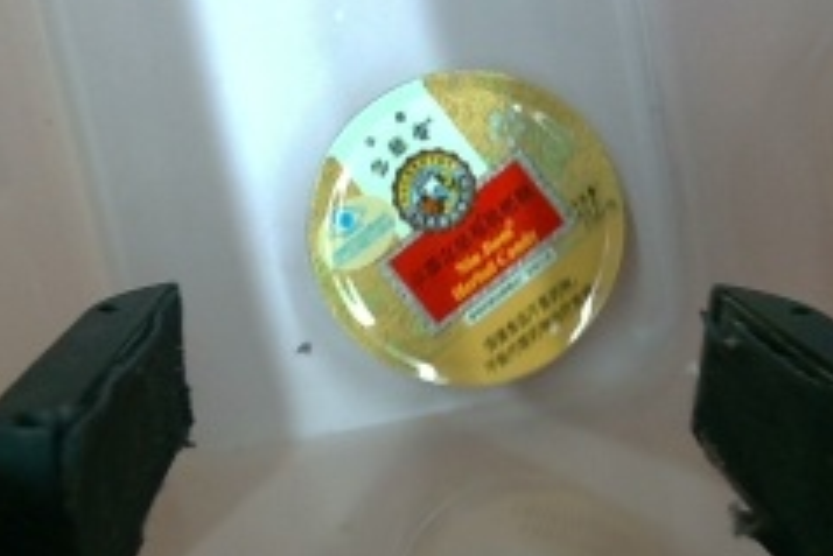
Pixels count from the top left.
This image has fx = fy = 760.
Prompt: Would you mind estimating how wide the round gold candy tin at <470, 208> is?
Response: 2.7 inches

Prompt: What's the range from the camera to the round gold candy tin at <470, 208>?
Response: 6.5 inches

